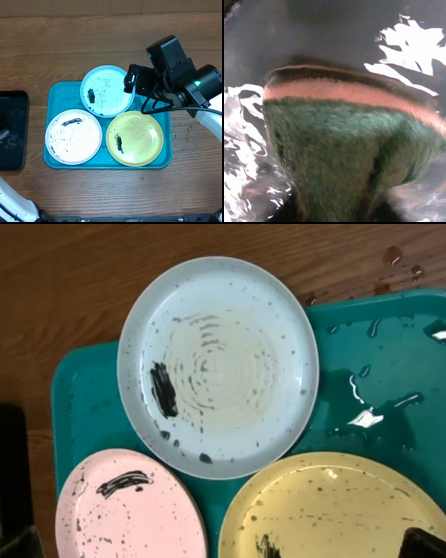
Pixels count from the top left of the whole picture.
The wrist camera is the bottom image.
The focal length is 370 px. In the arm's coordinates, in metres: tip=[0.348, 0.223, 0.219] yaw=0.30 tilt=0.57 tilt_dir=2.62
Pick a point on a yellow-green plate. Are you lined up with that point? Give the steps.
Yellow-green plate: at (337, 539)
Spot straight below the gripper: (329, 453)
Error right in the picture ≈ 0.006 m
Error up in the picture ≈ -0.071 m
Picture right, in the arm's axes = (cos(yaw), sin(yaw)) = (cos(0.30), sin(0.30)) = (0.955, 0.296)
Picture up, in the arm's axes = (-sin(yaw), cos(yaw)) = (-0.296, 0.955)
Move = error right · picture right + error up · picture up = 0.006 · (0.955, 0.296) + (-0.071) · (-0.296, 0.955) = (0.027, -0.066) m
Target = tip + move = (0.348, 0.223) + (0.027, -0.066) = (0.375, 0.157) m
Length of the move = √(0.027² + (-0.066)²) = 0.071 m
Lined up (within 0.02 m)? 0.071 ≥ 0.02, so no
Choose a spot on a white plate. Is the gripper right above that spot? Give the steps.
White plate: at (228, 378)
Spot straight below the gripper: (329, 453)
Error right in the picture ≈ -0.087 m
Error up in the picture ≈ 0.058 m
Picture right, in the arm's axes = (cos(yaw), sin(yaw)) = (cos(0.30), sin(0.30)) = (0.955, 0.296)
Picture up, in the arm's axes = (-sin(yaw), cos(yaw)) = (-0.296, 0.955)
Move = error right · picture right + error up · picture up = -0.087 · (0.955, 0.296) + 0.058 · (-0.296, 0.955) = (-0.100, 0.030) m
Target = tip + move = (0.348, 0.223) + (-0.100, 0.030) = (0.248, 0.253) m
Length of the move = √((-0.100)² + 0.030²) = 0.104 m
Lined up (within 0.02 m)? 0.104 ≥ 0.02, so no
